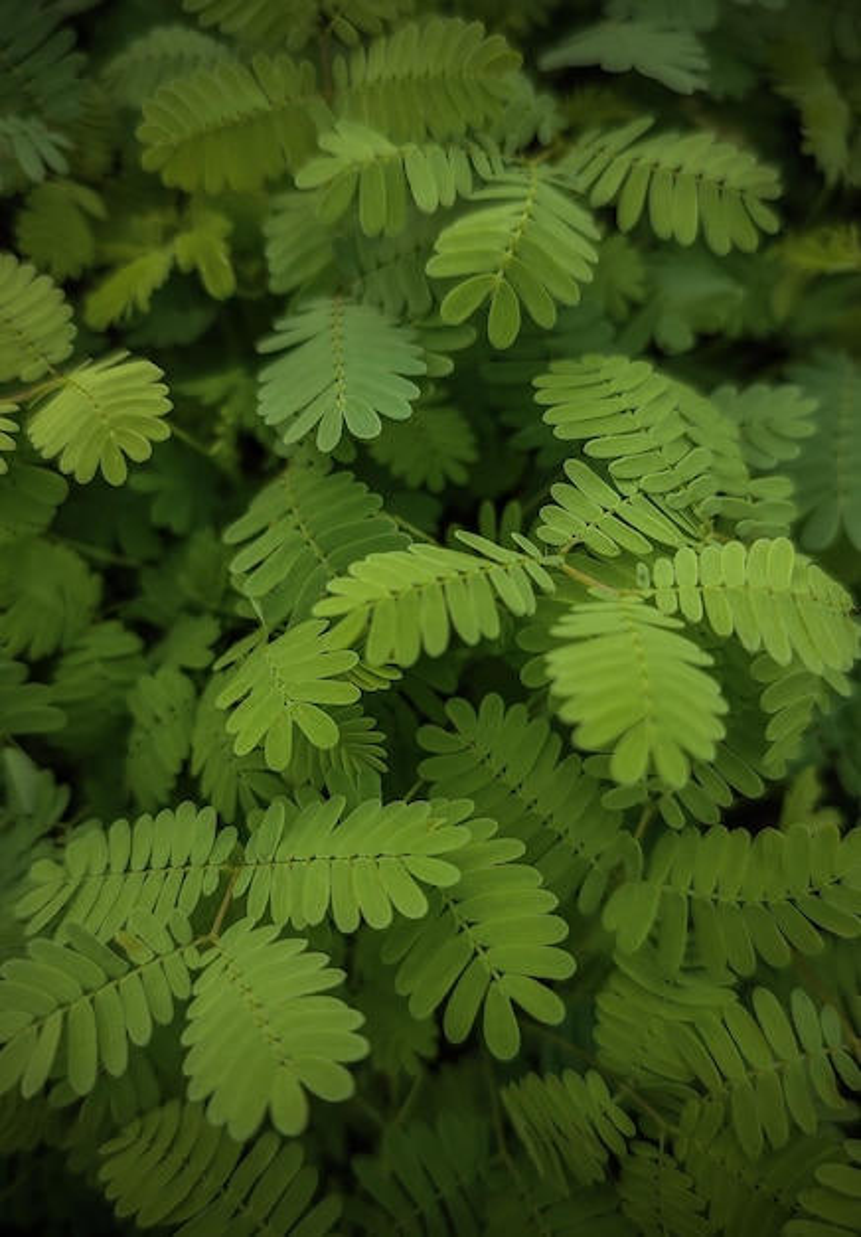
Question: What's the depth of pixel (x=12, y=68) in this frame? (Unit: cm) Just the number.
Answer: 38.0

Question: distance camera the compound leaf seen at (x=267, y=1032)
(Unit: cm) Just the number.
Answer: 26.1

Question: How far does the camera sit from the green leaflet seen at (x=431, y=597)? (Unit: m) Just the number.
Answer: 0.271

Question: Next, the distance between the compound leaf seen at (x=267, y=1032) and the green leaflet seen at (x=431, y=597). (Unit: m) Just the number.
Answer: 0.082

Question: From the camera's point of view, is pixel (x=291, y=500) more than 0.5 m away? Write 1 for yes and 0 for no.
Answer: 0

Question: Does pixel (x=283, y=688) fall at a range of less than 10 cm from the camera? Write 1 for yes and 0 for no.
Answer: 0

